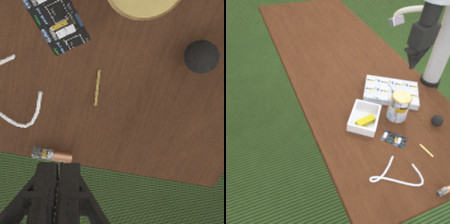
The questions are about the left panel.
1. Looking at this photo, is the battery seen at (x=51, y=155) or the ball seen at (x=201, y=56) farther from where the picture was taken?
battery
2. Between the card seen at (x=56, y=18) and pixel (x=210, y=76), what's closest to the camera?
card seen at (x=56, y=18)
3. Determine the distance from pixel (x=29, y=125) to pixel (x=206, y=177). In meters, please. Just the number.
0.330
